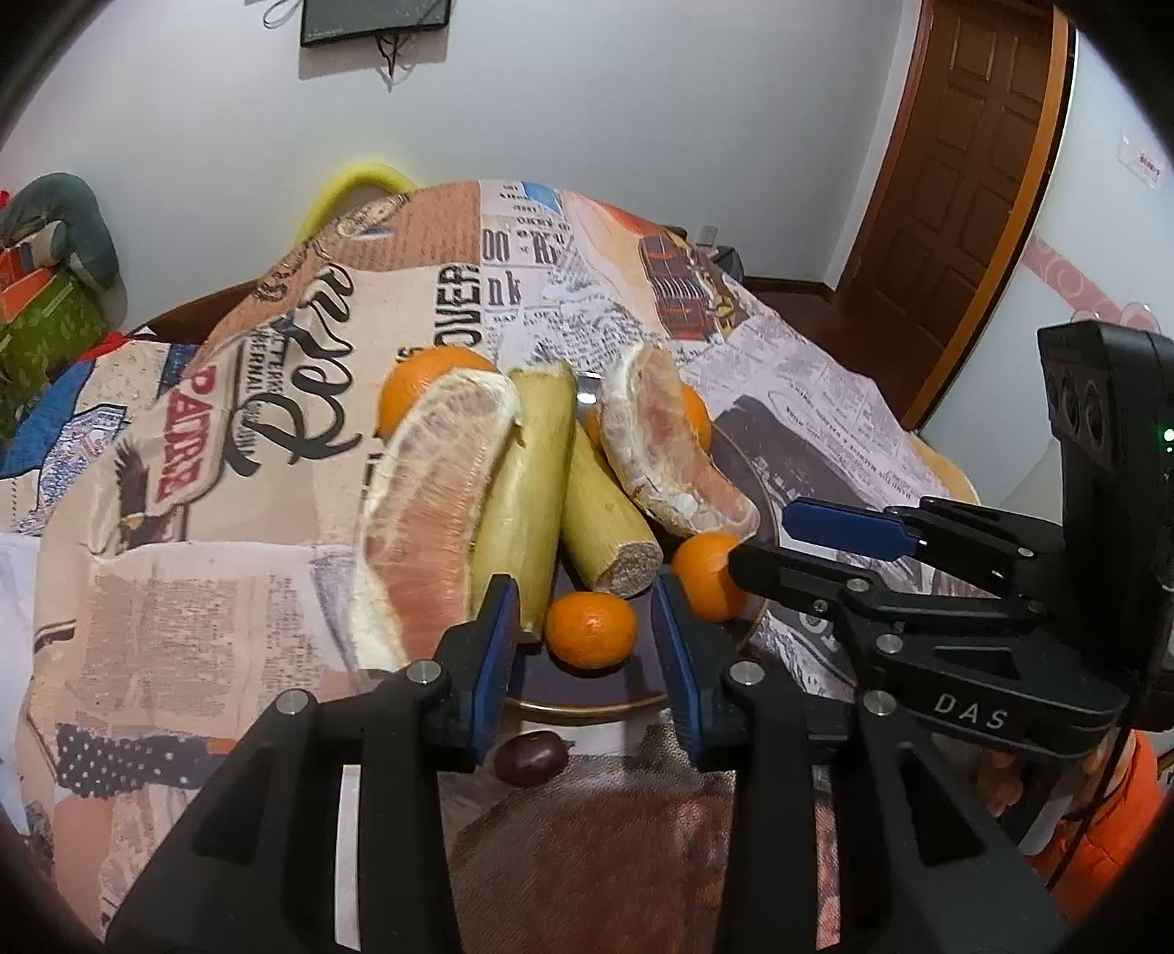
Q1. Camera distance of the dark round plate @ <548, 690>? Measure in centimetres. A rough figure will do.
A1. 15 centimetres

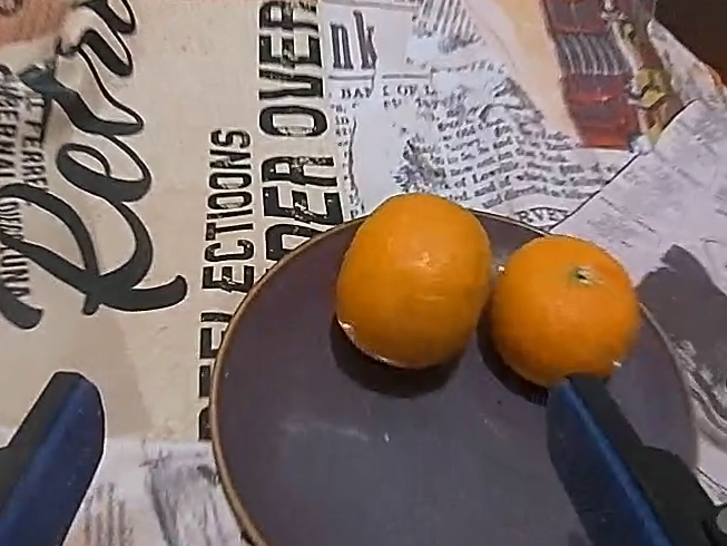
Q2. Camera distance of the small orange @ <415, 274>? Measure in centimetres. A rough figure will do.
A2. 23 centimetres

